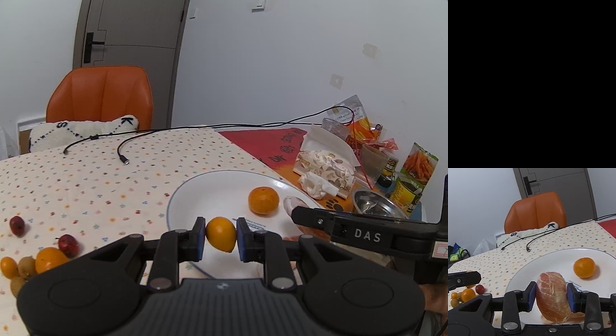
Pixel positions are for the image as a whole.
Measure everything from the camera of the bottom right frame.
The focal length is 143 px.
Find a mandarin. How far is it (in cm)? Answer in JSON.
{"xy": [584, 267], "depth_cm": 25.4}
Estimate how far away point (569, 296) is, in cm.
10.9
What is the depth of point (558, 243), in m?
0.465
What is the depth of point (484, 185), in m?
1.527
